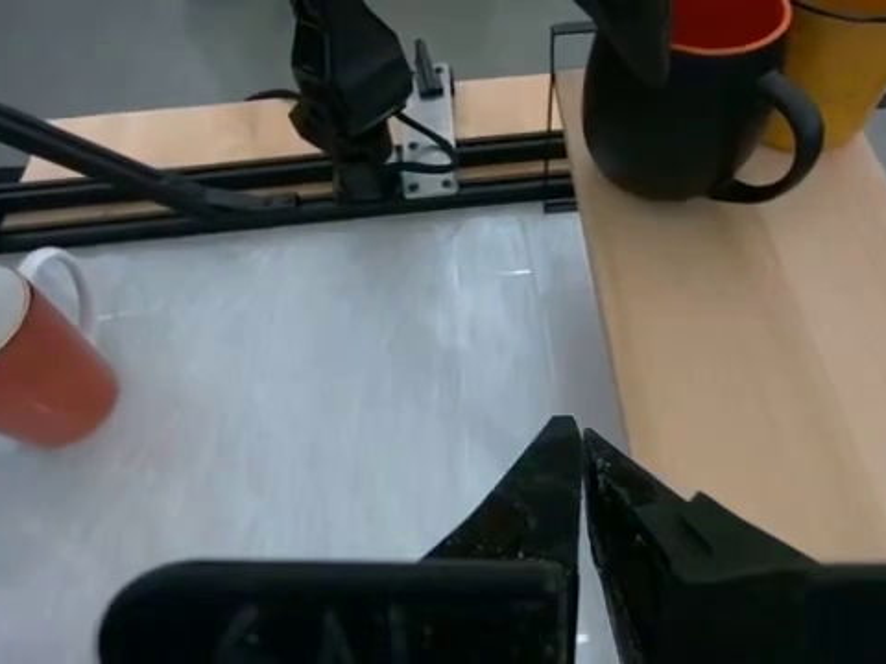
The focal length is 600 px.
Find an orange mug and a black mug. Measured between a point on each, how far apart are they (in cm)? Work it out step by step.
Orange mug: pixel (15, 371), depth ≈ 36.7 cm
Black mug: pixel (676, 128), depth ≈ 30.2 cm
Gap across the image ≈ 41.1 cm
Depth gap = 36.7 − 30.2 = 6.5 cm
Total distance = √(gap across the image² + depth gap²) = √(41.1² + 6.5²) = 41.6 cm
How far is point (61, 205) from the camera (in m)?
0.561
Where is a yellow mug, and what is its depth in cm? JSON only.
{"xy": [851, 35], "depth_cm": 31.3}
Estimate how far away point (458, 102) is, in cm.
62.9
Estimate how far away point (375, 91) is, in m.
0.448
